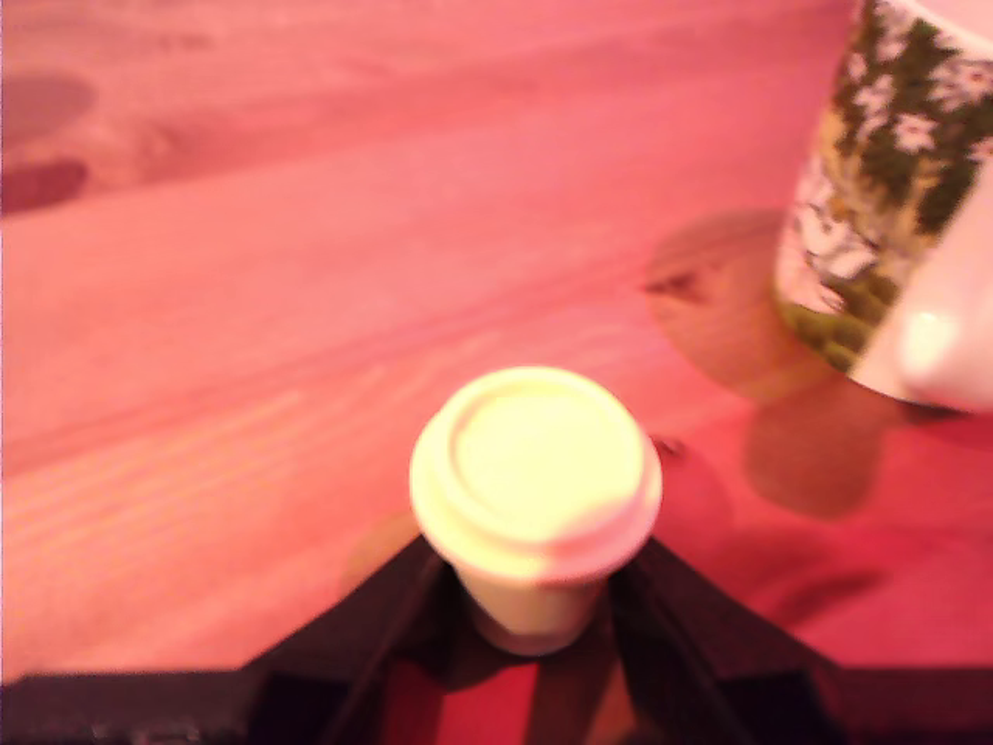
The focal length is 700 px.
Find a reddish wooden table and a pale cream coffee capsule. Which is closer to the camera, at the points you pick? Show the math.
Reddish wooden table: pixel (233, 311), depth: about 17.8 cm
Pale cream coffee capsule: pixel (536, 483), depth: about 9.5 cm
Compare the depths: 9.5 < 17.8
Answer: pale cream coffee capsule
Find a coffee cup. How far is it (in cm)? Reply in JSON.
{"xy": [877, 204], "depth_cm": 14.4}
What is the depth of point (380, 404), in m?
0.161
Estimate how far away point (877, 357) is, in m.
0.163
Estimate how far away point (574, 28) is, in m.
0.299
